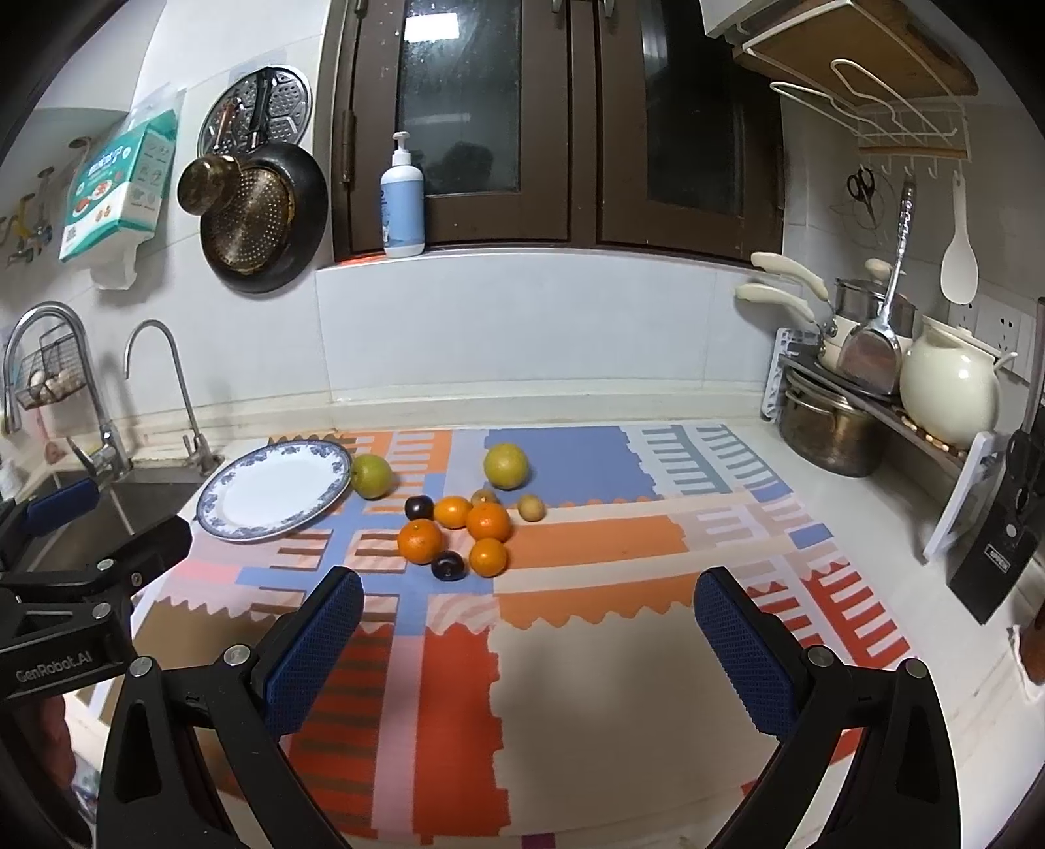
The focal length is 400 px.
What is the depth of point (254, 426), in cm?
55.2
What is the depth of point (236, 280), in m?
0.43
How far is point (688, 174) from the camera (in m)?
0.50
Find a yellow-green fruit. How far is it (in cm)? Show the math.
Position in the image: (505, 465)
Edge pixels: (482, 467), (530, 467)
Span in pixels = 530 − 482 = 48 px
Physical span ≈ 5.1 cm
Depth = focal length × physical span ÷ span in pixels = 400 × 5.1 ÷ 48 = 42.5 cm
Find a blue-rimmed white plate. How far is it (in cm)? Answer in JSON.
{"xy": [275, 490], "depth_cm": 42.4}
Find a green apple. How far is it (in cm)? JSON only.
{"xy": [373, 475], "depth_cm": 40.4}
